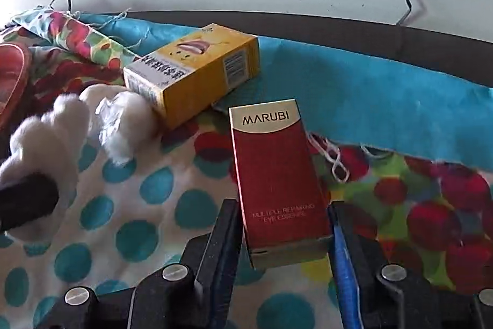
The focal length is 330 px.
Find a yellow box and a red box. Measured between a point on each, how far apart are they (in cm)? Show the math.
Yellow box: at (187, 74), depth ~ 19.2 cm
Red box: at (282, 201), depth ~ 10.8 cm
Difference across the image ~ 8.0 cm
Depth difference = 19.2 - 10.8 = 8.4 cm
Total distance = sqrt(difference across the image**2 + depth difference**2) = sqrt(8.0**2 + 8.4**2) = 11.6 cm
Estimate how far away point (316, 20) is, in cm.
32.0
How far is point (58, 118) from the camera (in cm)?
13.4
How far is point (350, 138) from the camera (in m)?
0.193
